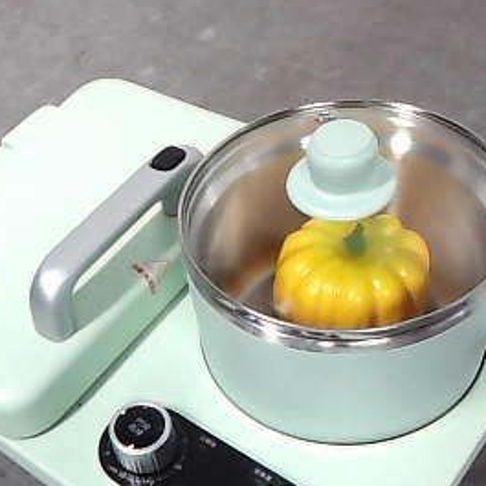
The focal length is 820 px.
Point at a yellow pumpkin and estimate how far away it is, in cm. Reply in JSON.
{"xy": [349, 274], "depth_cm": 41.8}
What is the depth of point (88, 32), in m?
0.79
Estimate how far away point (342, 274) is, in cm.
41.9
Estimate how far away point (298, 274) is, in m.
0.43
